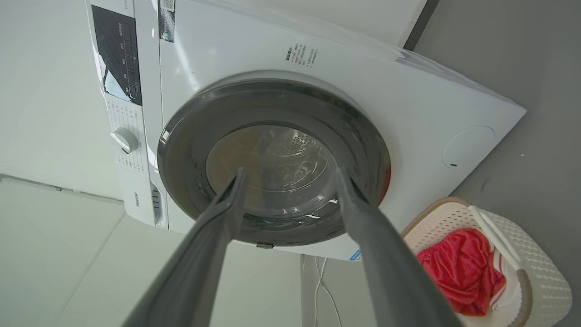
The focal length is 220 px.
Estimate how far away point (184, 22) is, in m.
0.345
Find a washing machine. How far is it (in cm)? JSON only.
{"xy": [253, 87], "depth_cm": 34.4}
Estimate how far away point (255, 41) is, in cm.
35.8
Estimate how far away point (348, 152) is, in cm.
43.7
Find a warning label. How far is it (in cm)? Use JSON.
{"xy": [301, 55], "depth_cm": 37.0}
